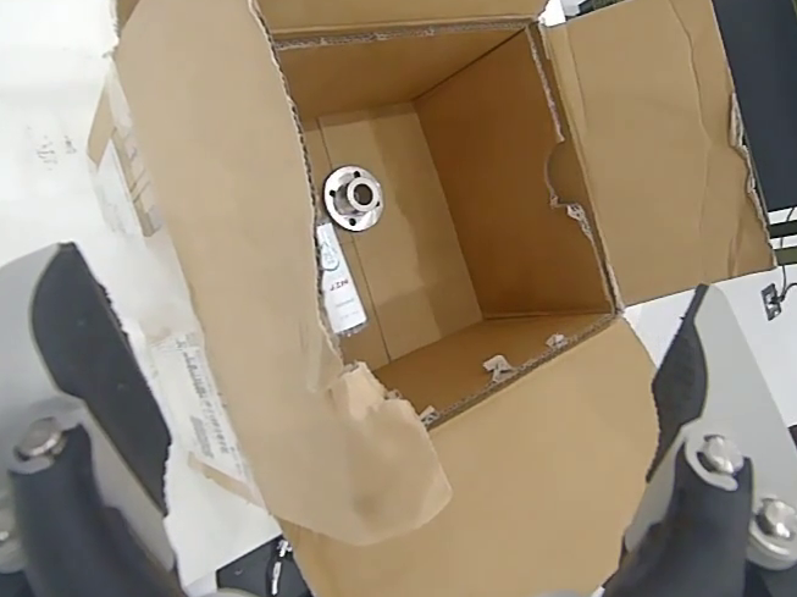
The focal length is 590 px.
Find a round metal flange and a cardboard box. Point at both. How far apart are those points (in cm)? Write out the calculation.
Round metal flange: pixel (352, 195), depth: about 49.5 cm
Cardboard box: pixel (569, 173), depth: about 44.5 cm
Difference across the image: about 17.0 cm
Depth difference = 49.5 - 44.5 = 5.0 cm
Total distance = sqrt(difference across the image^2 + depth difference^2) = sqrt(17.0^2 + 5.0^2) = 17.7 cm
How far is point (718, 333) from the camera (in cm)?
10.6
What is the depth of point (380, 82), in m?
0.454
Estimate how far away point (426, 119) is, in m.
0.548
